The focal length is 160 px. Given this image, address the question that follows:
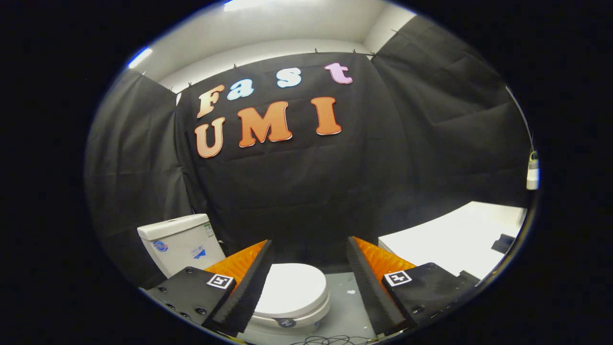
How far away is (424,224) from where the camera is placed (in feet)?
1.643

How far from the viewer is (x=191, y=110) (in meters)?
1.088

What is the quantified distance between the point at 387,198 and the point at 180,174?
5.700 ft

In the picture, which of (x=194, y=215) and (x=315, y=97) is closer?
(x=194, y=215)

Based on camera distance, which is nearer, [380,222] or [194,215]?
[194,215]

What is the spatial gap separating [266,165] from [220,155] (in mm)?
415

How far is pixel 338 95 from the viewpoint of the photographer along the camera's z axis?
1.036 metres

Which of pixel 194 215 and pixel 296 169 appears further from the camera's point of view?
pixel 296 169

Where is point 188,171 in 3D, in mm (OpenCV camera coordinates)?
(-1083, -74, 1090)

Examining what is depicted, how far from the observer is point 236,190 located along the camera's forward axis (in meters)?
1.098

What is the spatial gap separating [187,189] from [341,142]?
1.350 metres

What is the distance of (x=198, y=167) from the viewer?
3.615ft

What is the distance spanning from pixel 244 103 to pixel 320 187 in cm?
97.7

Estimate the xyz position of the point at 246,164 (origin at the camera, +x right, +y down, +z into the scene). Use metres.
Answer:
(-0.463, -0.125, 1.080)

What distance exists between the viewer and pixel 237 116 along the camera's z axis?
106.2cm

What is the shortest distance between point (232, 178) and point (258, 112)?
609 millimetres

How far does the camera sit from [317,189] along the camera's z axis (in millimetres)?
1066

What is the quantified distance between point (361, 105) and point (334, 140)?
1.303ft

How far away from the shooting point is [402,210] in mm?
1021

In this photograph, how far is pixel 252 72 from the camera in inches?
41.10

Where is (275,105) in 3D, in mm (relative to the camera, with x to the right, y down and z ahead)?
(-261, -634, 1046)
